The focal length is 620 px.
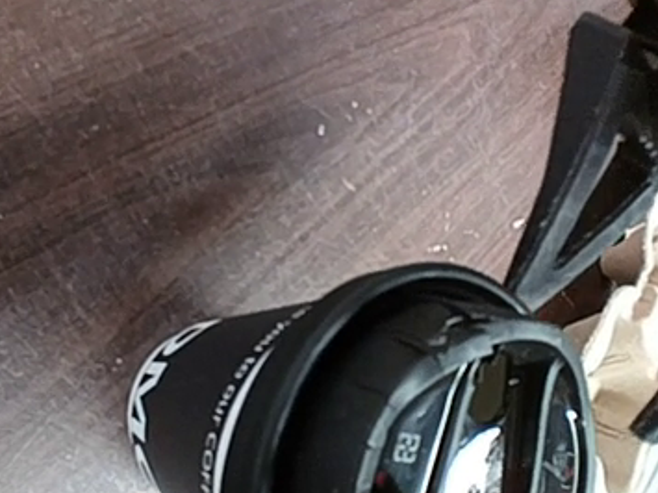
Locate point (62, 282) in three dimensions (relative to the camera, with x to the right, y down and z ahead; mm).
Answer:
(-82, 12, 181)

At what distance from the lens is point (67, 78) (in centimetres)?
18.6

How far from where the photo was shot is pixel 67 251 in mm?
183

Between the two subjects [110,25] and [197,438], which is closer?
[197,438]

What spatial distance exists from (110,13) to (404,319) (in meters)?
0.156

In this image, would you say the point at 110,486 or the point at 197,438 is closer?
the point at 197,438

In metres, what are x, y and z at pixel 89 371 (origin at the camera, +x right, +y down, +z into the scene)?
(-0.074, 0.040, 0.184)

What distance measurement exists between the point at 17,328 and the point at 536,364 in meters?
0.145

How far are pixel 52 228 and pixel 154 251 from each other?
3.5 cm

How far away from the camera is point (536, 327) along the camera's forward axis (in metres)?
0.112

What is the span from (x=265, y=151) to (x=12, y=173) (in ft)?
0.304

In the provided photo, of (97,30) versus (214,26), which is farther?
(214,26)

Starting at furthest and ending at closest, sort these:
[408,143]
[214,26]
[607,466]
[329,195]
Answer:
[607,466] > [408,143] > [329,195] > [214,26]

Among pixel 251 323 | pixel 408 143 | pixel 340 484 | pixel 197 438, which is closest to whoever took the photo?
pixel 340 484

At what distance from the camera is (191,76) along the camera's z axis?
0.697 feet

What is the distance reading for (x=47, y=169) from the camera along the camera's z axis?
0.593 ft

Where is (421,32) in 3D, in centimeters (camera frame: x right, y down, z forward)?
(4.5, -10.1, 28.3)

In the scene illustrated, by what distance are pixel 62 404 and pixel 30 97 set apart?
0.098 meters

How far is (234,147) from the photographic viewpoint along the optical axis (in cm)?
22.0

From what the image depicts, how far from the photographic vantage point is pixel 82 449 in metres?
0.180

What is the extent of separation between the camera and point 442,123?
11.16 inches

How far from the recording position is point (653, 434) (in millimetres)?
127

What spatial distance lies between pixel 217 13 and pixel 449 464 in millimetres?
183
